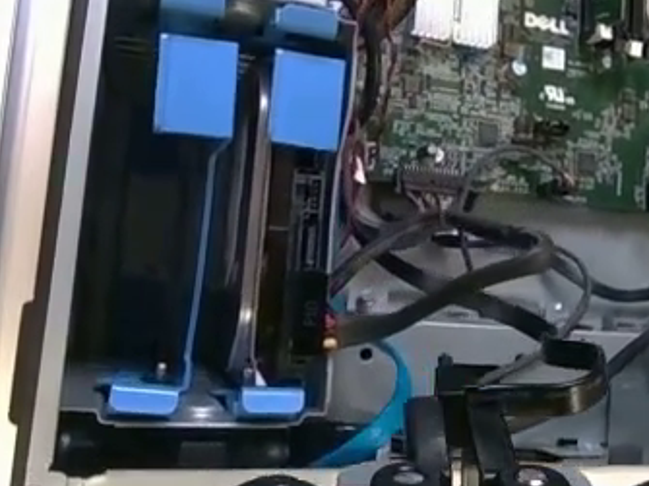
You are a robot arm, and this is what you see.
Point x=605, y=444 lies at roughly 29.3 centimeters from the camera.
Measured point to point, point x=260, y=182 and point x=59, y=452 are 8.3 centimeters apart.
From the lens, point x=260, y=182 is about 21.4 centimeters away.
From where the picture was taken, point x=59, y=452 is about 18.4 centimeters away.
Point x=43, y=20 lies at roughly 34.7 centimeters from the camera.
